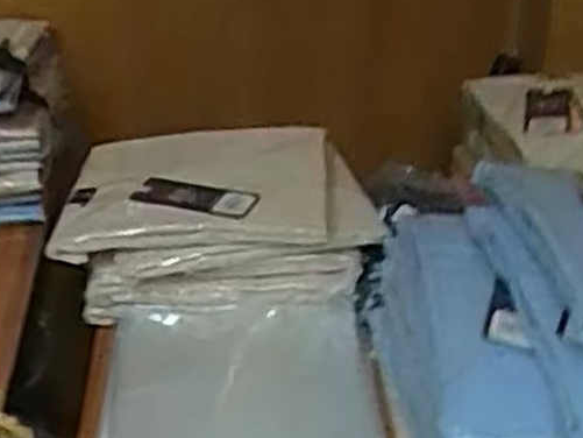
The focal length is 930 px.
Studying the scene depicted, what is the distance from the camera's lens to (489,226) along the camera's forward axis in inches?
28.48

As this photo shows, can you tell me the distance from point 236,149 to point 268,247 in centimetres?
11.2

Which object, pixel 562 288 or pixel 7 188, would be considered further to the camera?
pixel 7 188

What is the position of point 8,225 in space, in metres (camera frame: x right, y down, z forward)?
(-0.316, 0.007, 1.048)

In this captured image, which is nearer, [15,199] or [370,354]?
[370,354]

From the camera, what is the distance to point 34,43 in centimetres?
113.7

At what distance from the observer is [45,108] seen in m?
1.098

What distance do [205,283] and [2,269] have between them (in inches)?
12.30

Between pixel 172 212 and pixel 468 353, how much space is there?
1.137 ft

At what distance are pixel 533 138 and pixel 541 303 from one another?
284 mm

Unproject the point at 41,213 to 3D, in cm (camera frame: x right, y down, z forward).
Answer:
(-28.4, -0.6, 106.0)

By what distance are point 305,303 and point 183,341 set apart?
0.452ft

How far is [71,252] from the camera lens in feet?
2.836

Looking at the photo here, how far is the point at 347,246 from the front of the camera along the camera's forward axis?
2.951 feet

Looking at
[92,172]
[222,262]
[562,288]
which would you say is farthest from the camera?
[92,172]

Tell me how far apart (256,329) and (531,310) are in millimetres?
270

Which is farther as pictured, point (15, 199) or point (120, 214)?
point (15, 199)

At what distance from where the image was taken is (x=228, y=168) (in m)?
0.903

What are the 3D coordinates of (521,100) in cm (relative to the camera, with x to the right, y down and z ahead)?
(24.4, -12.5, 97.7)

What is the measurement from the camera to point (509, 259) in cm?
69.9

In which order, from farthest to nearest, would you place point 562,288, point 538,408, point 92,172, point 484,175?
point 92,172
point 484,175
point 562,288
point 538,408

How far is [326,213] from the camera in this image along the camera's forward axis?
944 millimetres

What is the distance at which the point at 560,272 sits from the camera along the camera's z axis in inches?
25.68
